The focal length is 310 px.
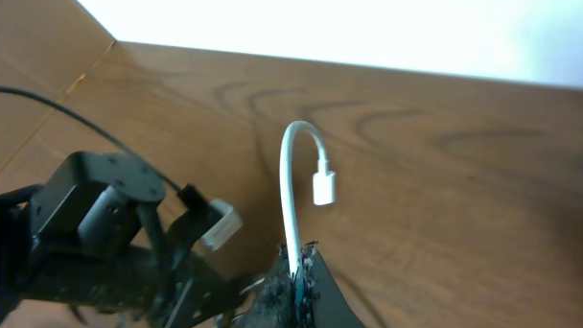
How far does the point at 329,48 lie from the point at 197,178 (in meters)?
0.29

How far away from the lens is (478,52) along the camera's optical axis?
0.37m

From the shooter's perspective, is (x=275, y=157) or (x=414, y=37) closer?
(x=414, y=37)

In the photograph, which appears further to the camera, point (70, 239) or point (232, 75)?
point (232, 75)

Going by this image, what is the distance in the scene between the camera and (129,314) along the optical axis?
0.26 m

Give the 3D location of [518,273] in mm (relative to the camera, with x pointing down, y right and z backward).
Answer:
(101, 209, -283)

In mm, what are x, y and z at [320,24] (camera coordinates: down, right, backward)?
(-205, 43, -456)

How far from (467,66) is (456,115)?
6.9cm

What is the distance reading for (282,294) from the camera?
0.07 m

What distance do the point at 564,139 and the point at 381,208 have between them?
7.98 inches

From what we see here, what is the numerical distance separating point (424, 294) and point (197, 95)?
513 mm

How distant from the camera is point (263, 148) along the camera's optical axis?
1.563ft

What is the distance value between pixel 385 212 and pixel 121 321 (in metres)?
0.38

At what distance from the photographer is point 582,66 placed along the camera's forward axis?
0.33 meters

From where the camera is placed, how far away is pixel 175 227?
31.1 centimetres

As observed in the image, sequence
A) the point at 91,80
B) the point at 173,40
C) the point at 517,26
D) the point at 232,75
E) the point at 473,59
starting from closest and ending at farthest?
the point at 517,26
the point at 473,59
the point at 232,75
the point at 173,40
the point at 91,80

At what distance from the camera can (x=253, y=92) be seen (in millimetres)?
550

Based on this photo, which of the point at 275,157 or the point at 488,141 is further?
the point at 275,157

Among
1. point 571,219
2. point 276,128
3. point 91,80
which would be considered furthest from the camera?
point 91,80

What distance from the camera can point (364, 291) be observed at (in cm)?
32.5

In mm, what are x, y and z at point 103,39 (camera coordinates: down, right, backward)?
(-353, -536, -877)

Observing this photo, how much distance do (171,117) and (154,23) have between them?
0.26 metres

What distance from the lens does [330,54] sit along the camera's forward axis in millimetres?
502
